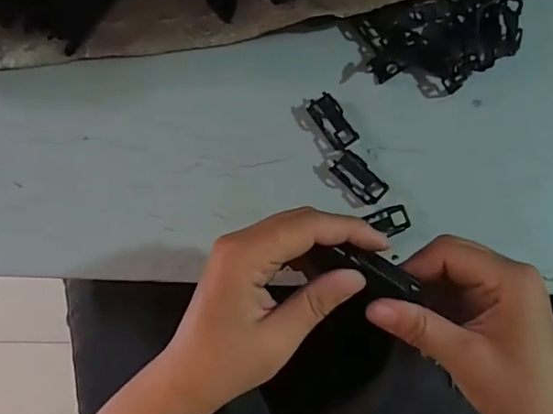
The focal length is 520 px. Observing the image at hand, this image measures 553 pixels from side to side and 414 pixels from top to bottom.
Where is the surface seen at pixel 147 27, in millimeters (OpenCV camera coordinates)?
(-90, -125, 365)

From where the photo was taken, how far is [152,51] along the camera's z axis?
14.35 inches

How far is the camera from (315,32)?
0.366m

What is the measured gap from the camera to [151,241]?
34.7cm

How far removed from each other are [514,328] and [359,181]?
0.476 ft

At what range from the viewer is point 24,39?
1.188ft

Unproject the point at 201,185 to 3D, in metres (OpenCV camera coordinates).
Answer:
(-0.050, -0.015, 0.354)

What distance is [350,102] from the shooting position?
0.365 metres

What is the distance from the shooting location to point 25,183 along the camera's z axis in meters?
0.352

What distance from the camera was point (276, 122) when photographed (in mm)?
359

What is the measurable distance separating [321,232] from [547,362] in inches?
4.84

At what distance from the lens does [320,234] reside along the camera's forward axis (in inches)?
9.60

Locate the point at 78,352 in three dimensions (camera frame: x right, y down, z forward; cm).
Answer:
(-16.6, 12.2, 45.6)

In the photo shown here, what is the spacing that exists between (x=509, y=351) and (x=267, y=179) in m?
0.188

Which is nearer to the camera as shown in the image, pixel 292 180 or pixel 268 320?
pixel 268 320

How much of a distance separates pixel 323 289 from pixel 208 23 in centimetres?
21.4

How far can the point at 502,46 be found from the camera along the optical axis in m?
0.360

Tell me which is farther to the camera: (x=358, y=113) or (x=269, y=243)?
(x=358, y=113)

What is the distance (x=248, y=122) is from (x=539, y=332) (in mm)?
222

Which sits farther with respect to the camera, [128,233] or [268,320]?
[128,233]

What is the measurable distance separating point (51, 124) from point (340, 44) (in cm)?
20.6
